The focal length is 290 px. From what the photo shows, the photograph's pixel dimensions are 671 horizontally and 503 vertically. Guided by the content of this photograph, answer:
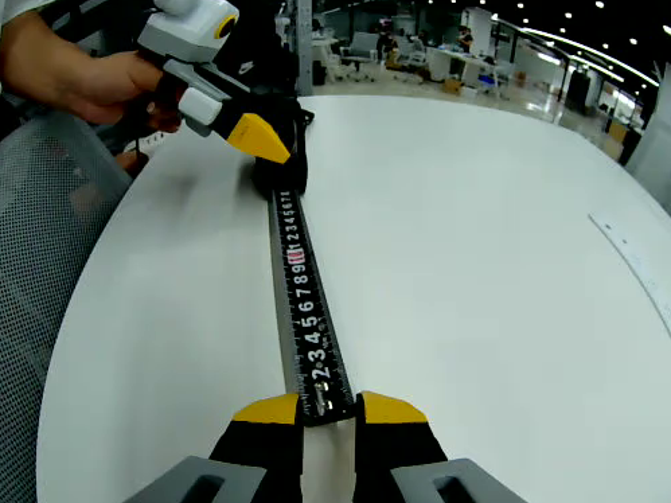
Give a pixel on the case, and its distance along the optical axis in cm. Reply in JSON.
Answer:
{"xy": [288, 171], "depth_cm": 23.9}

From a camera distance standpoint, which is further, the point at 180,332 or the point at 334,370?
the point at 180,332

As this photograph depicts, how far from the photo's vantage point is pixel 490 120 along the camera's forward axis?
1.561 feet

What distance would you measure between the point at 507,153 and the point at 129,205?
509mm

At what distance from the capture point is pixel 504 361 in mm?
138

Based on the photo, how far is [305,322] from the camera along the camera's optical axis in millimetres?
142

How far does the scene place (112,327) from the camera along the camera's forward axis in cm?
14.7

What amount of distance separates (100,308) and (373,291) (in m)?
0.202

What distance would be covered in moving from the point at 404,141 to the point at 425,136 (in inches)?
1.90

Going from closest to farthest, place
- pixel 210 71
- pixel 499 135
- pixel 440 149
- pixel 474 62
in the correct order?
pixel 210 71, pixel 440 149, pixel 499 135, pixel 474 62

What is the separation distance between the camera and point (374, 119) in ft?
1.408

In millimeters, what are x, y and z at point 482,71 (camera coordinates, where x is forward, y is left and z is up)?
(3532, -2409, 2929)

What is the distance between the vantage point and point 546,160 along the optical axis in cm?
35.6

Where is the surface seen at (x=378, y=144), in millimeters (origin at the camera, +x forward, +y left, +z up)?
(349, -56, 138)

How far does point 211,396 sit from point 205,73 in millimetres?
276

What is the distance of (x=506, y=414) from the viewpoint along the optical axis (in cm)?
11.6

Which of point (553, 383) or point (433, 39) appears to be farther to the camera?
point (433, 39)

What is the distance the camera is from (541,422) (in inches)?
4.26
